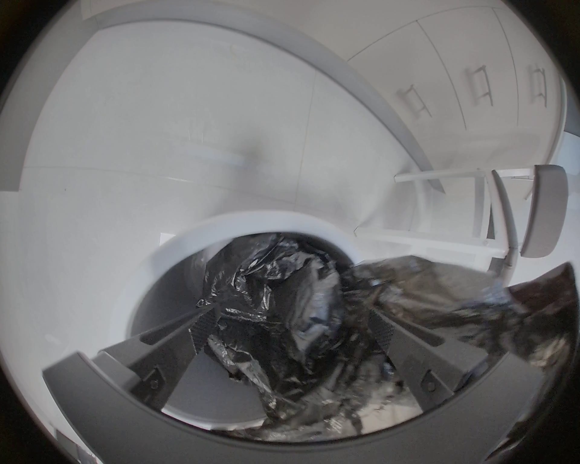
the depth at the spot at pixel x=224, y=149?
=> 280 mm
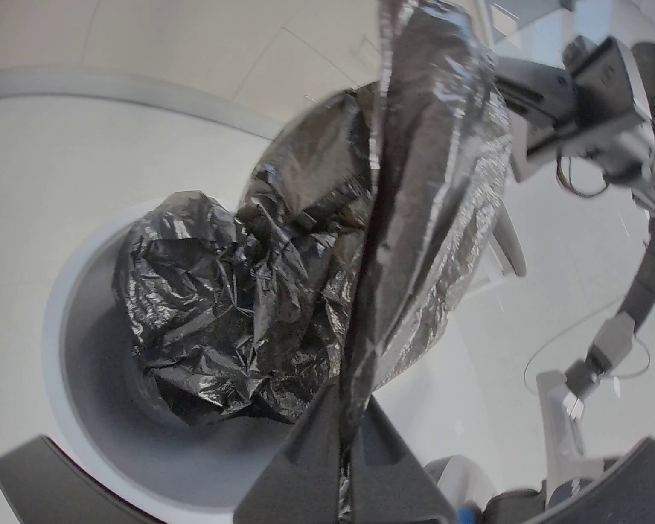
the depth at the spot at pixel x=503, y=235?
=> 389 mm
